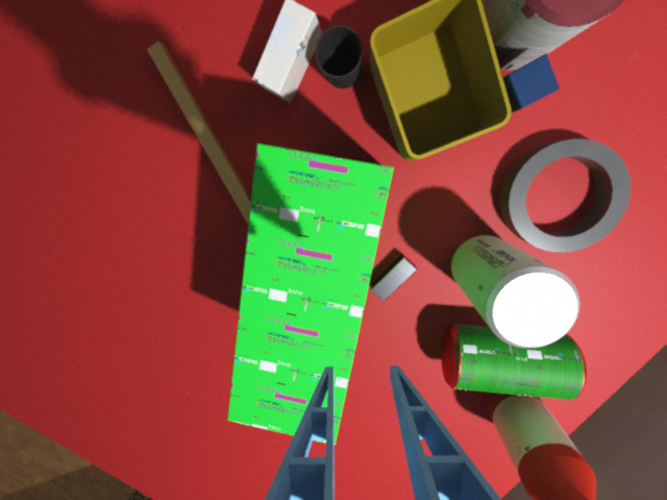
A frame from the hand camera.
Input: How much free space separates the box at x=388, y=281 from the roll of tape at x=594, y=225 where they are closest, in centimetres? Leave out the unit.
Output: 10.2
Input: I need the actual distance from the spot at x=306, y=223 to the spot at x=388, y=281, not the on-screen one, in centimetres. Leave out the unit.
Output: 17.0
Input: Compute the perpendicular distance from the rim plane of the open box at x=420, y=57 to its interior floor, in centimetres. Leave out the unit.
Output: 6.8
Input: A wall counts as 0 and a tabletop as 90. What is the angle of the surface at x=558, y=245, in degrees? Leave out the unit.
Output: 90
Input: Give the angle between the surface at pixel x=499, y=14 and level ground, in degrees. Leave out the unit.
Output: 90
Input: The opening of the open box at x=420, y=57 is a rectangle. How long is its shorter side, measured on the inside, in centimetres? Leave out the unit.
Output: 7.9
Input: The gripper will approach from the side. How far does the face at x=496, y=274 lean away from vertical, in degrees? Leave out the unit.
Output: 0
